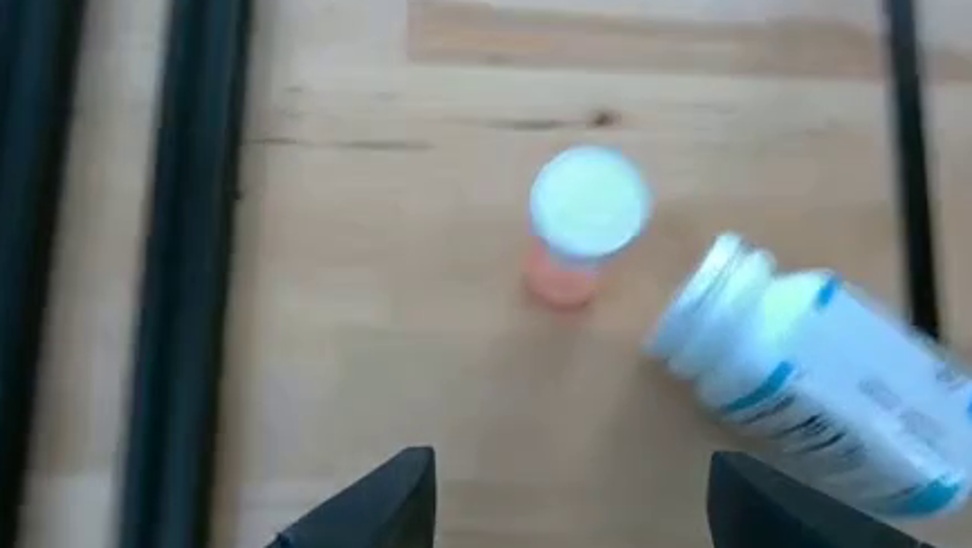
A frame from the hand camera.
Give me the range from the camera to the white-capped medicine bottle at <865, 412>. I'd estimate 172 millimetres.
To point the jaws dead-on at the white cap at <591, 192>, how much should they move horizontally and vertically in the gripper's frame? Move the gripper 6 millimetres right and 34 millimetres up.
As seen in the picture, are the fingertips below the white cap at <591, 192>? Yes.
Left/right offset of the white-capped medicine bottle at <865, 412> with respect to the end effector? Best guess: 72 millimetres right.
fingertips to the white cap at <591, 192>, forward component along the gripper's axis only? The white cap at <591, 192> is 75 millimetres ahead.
